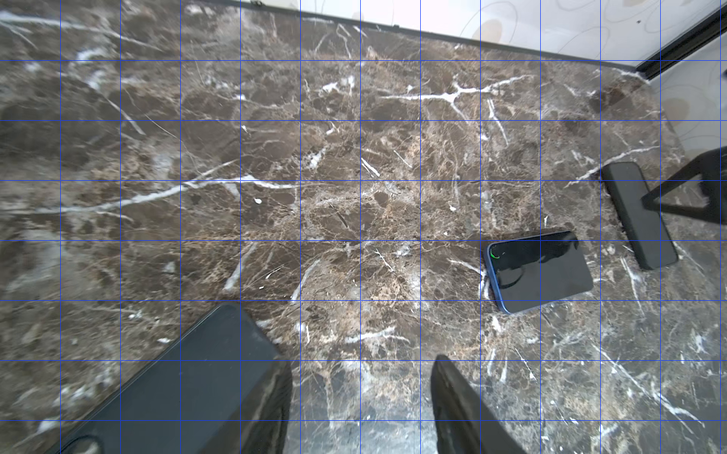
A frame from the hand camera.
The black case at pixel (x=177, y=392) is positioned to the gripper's left.
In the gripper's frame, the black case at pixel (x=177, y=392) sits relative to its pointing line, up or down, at 9 cm down.
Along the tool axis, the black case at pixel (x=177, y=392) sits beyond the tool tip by 5 cm.
